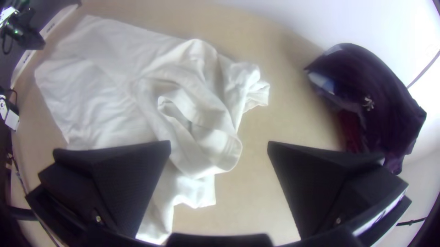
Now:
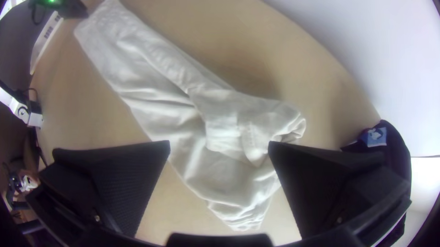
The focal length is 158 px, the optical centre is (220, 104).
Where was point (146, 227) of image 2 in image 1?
hidden
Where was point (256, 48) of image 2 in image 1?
[207, 22]
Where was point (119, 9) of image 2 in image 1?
[99, 19]
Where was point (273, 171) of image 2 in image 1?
[241, 73]
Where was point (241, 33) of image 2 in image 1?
[195, 16]
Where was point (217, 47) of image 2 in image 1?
[178, 25]
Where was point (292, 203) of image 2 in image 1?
on the gripper
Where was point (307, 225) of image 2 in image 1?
on the gripper
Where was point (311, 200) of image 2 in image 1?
on the gripper
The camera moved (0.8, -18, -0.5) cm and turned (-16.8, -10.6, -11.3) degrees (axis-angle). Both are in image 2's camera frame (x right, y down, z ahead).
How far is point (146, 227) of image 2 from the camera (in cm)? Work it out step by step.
In image 1: hidden, so can't triangulate
Estimated depth ~ 21.6 cm
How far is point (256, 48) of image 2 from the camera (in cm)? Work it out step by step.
In image 1: (207, 22)
Lens distortion: too large to triangulate
Estimated depth ~ 27.0 cm
